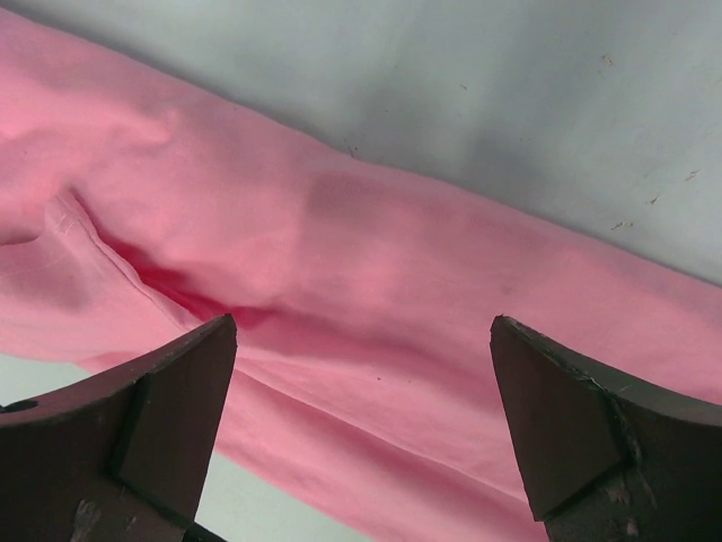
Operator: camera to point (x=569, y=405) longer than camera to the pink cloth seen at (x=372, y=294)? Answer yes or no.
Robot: No.
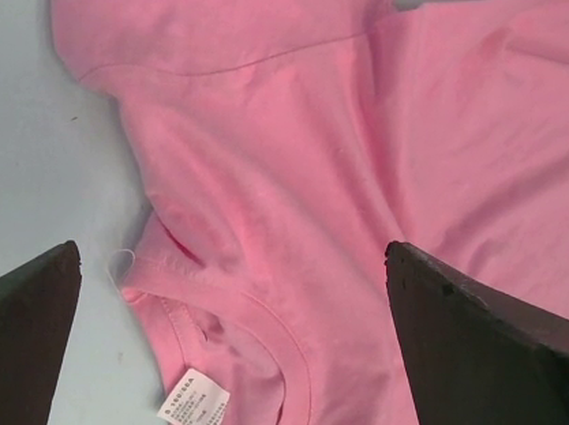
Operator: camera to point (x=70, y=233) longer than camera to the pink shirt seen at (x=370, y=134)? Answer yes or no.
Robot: No.
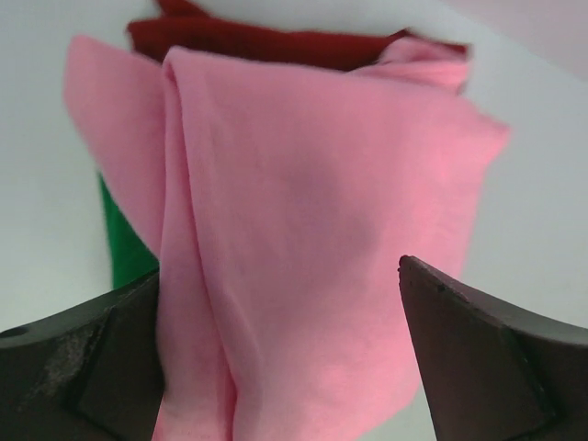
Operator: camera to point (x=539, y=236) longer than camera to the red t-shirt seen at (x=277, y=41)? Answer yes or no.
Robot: Yes.
